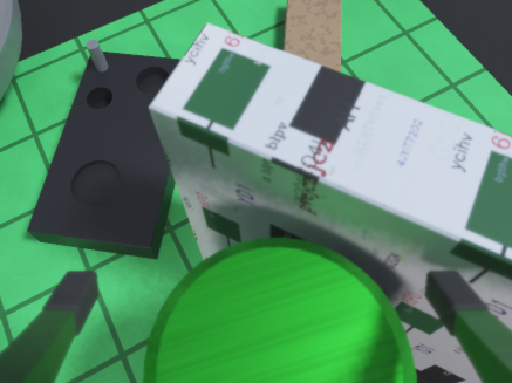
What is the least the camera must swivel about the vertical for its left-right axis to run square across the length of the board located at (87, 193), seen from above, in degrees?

11 degrees.

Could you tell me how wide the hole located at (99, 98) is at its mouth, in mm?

14 millimetres.

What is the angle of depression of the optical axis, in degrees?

67 degrees.

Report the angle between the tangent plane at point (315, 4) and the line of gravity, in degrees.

90 degrees.

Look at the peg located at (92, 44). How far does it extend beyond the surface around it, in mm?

20 millimetres.

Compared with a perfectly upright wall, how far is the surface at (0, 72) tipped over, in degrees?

5 degrees.

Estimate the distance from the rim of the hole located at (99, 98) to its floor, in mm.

13 millimetres.

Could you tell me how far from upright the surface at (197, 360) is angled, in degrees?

90 degrees.

